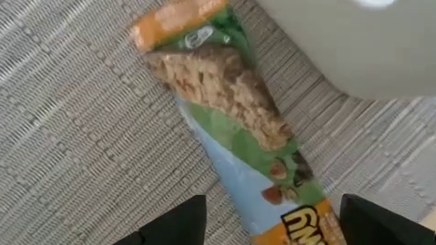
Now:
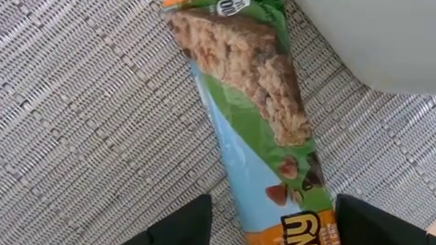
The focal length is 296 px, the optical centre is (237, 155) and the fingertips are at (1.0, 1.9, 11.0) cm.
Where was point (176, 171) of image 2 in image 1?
[170, 178]
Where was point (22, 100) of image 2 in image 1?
[32, 117]
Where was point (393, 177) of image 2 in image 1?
[378, 178]
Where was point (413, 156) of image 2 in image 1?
[396, 157]
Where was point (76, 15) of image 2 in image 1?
[80, 42]
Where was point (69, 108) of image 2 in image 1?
[73, 123]
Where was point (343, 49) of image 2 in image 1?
[319, 61]
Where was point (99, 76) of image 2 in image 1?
[100, 93]
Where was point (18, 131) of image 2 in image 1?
[28, 145]
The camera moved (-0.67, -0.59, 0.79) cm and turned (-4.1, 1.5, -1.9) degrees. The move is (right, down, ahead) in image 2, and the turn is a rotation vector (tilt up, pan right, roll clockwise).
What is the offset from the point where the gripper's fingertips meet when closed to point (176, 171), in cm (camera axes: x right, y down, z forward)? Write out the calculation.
Match in image 1: (170, 178)
Lens distortion: small
With the camera's turn undone = (170, 178) rotated by (4.1, -1.5, 1.9) degrees = (162, 154)
Parallax in y = 154 - 171 = -17 px
Pixels from centre = 154 - 155 = -1 px
Depth = (focal length * move down - pixels from centre * move ahead) / parallax = (296 * (-0.59) - (-1) * 0.79) / (-17) = (-174.64 - (-0.79)) / (-17) = -173.85 / (-17) = 10.2 cm
Right of the camera = (x - centre x) * depth / focal length = (176 - 237) * 10.2 / 296 = -2.1 cm
Down from the camera = (y - centre y) * depth / focal length = (171 - 155) * 10.2 / 296 = 0.6 cm
From the fingertips = (right, down, depth) - fingertips = (-2.1, 0.6, 10.2) - (1.0, 1.9, 11.0) = (-3.1, -1.3, -0.8) cm
Between the fingers? maybe
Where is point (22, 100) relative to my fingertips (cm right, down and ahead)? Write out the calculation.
Match in image 1: (32, 117)
Lens distortion: small
With the camera's turn undone = (32, 117) rotated by (4.1, -1.5, 1.9) degrees = (19, 87)
Parallax in y = 87 - 100 = -13 px
Pixels from centre = 87 - 155 = -68 px
Depth = (focal length * move down - pixels from centre * move ahead) / parallax = (296 * (-0.59) - (-68) * 0.79) / (-13) = (-174.64 - (-53.72)) / (-13) = -120.92 / (-13) = 9.3 cm
Right of the camera ~ -6.9 cm
Down from the camera ~ -1.8 cm
From the fingertips = (right, down, depth) - fingertips = (-6.9, -1.8, 9.3) - (1.0, 1.9, 11.0) = (-7.9, -3.7, -1.7) cm
Between the fingers? no
